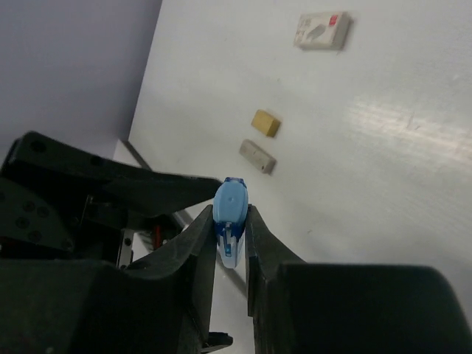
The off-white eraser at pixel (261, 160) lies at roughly 0.339 m from the camera.
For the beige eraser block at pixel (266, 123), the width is 0.022 m.
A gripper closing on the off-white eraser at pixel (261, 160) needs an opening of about 0.022 m.
